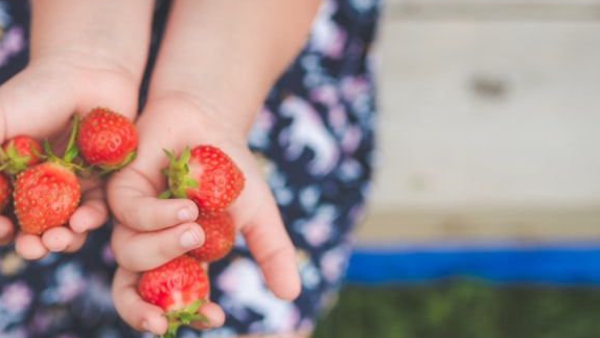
Q: So how long's the strawberry near <48, 189>?
A. 1.5 cm B. 9.3 cm C. 5.0 cm D. 2.7 cm
A: C.
Q: I need the width of the strawberry near <48, 189>.
A. 2.7 cm B. 4.8 cm C. 1.5 cm
A: A.
Q: distance camera the strawberry near <48, 189>
A. 27.8 cm B. 57.1 cm C. 19.4 cm D. 39.8 cm
A: B.
Q: Quick one: depth of the red strawberry near <176, 293>?
A. 85.3 cm B. 126.5 cm C. 57.5 cm
A: C.
